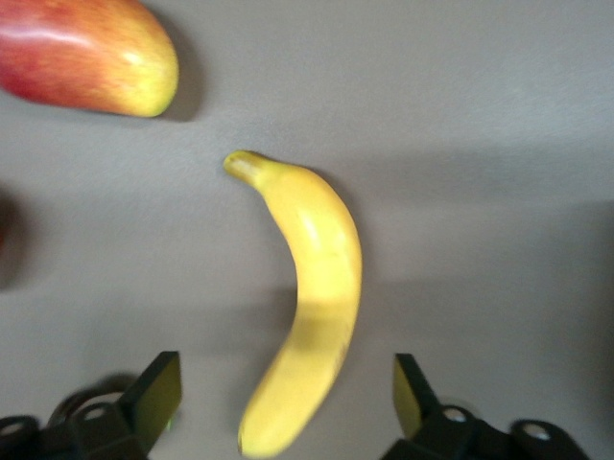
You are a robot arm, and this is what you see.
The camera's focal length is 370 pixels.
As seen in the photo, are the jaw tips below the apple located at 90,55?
Yes
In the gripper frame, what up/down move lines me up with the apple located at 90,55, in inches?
5.7 inches up
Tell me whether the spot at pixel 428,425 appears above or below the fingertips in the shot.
Below
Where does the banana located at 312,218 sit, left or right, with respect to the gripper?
Right
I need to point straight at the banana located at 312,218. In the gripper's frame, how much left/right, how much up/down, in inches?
0.4 inches right and 2.7 inches up
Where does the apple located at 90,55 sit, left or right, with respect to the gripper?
Left
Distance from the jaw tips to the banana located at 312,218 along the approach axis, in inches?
1.4 inches
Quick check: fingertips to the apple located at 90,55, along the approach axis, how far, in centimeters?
2.0 centimeters
